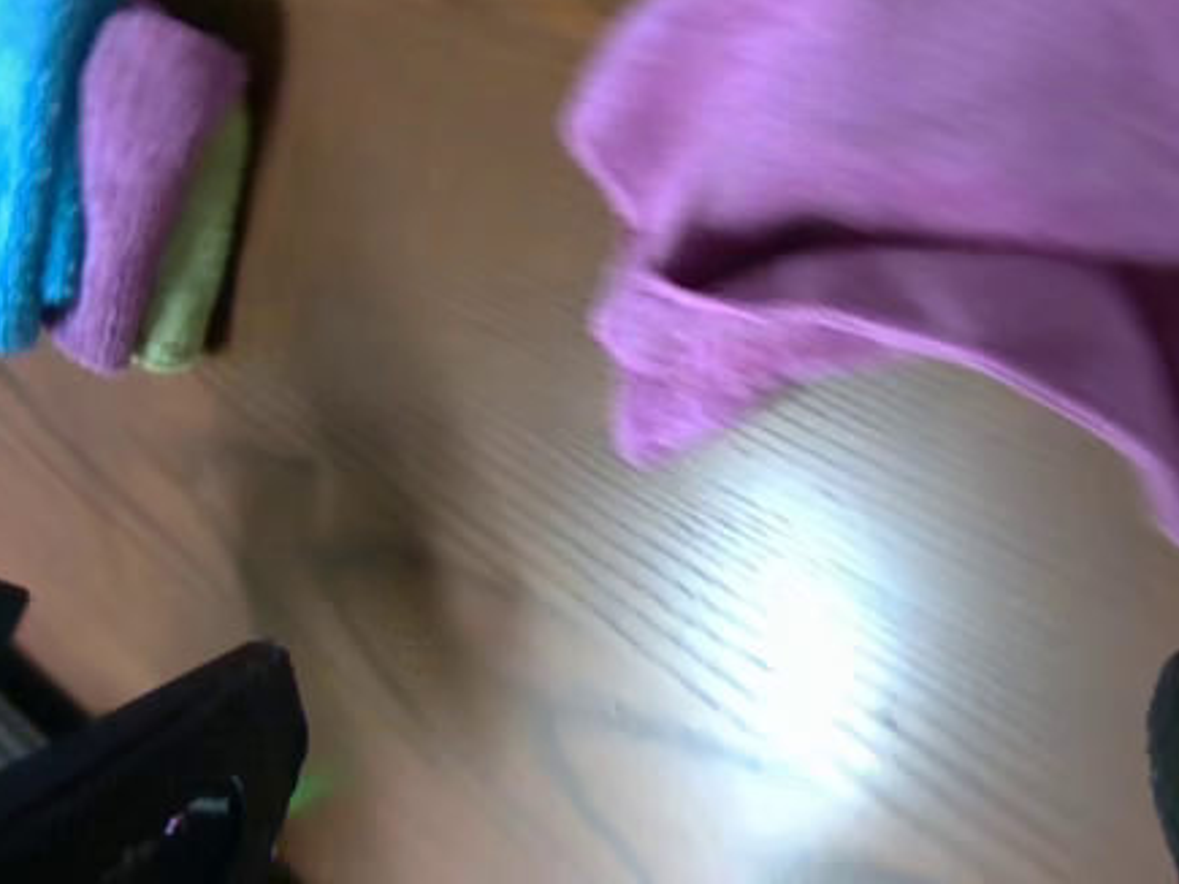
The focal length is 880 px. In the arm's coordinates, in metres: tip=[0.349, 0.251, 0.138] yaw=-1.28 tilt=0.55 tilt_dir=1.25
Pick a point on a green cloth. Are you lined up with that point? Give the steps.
Green cloth: pixel (196, 258)
Where the gripper would land: (977, 467)
Offset right in the image ~ -0.290 m
Offset up in the image ~ 0.056 m
Image right, in the arm's axes = (cos(yaw), sin(yaw)) = (cos(-1.28), sin(-1.28)) = (0.287, -0.958)
Image up, in the arm's axes = (-sin(yaw), cos(yaw)) = (0.958, 0.287)
Move = offset right * image right + offset up * image up = -0.290 * (0.287, -0.958) + 0.056 * (0.958, 0.287) = (-0.030, 0.294) m
Target = tip + move = (0.349, 0.251) + (-0.030, 0.294) = (0.319, 0.545) m
Distance to move = sqrt((-0.030)**2 + 0.294**2) = 0.296 m
Lined up (within 0.02 m)? 0.296 >= 0.02, so no
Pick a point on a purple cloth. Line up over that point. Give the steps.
Purple cloth: pixel (1112, 153)
Where the gripper would land: (977, 467)
Offset right in the image ~ 0.029 m
Offset up in the image ~ 0.074 m
Image right, in the arm's axes = (cos(yaw), sin(yaw)) = (cos(-1.28), sin(-1.28)) = (0.287, -0.958)
Image up, in the arm's axes = (-sin(yaw), cos(yaw)) = (0.958, 0.287)
Move = offset right * image right + offset up * image up = 0.029 * (0.287, -0.958) + 0.074 * (0.958, 0.287) = (0.079, -0.007) m
Target = tip + move = (0.349, 0.251) + (0.079, -0.007) = (0.428, 0.244) m
Distance to move = sqrt(0.079**2 + (-0.007)**2) = 0.079 m
Lined up already (within 0.02 m)? 0.079 >= 0.02, so no
